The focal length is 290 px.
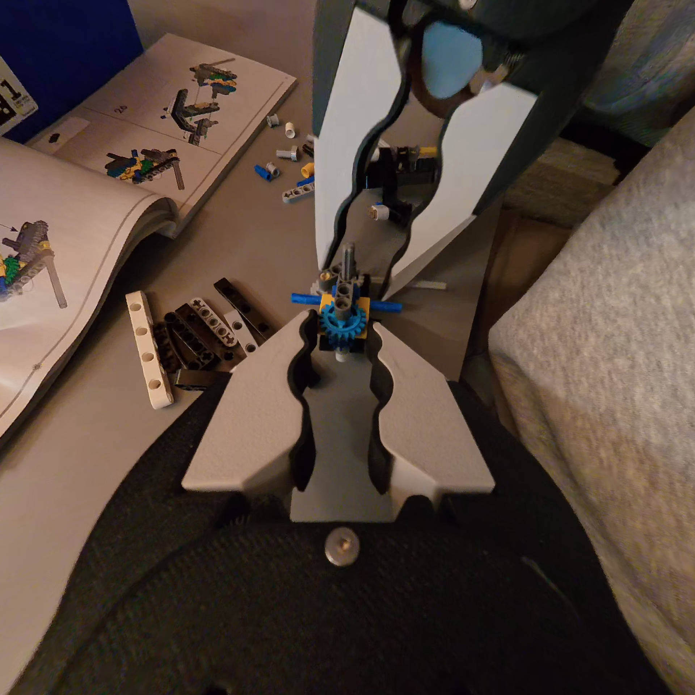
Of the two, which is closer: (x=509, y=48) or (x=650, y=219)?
(x=509, y=48)

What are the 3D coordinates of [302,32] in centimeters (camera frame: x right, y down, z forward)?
(-4.5, -31.7, 29.3)

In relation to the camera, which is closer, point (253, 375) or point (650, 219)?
point (253, 375)

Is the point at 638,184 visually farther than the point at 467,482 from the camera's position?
Yes

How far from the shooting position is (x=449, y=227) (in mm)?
131

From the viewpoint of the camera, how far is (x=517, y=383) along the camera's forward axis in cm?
17.6

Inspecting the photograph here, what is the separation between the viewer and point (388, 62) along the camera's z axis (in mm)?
105

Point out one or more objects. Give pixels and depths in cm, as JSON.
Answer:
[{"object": "open instruction booklet", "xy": [113, 158], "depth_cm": 20.4}, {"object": "black sub-assembly", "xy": [398, 176], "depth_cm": 20.9}, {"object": "grey table", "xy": [263, 233], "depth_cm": 20.0}]

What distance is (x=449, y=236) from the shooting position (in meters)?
0.13

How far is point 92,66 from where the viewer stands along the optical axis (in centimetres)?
22.0

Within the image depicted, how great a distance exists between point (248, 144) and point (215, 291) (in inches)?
5.25

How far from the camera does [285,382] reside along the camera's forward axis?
9.1 centimetres

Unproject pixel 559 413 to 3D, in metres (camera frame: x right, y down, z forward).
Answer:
(0.102, 0.032, 0.140)

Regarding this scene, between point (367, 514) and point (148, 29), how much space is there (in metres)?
0.44

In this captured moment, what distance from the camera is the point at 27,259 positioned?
0.15 meters

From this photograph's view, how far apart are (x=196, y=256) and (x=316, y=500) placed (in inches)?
6.40

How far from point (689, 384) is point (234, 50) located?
409 millimetres

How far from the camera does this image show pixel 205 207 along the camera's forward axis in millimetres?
203
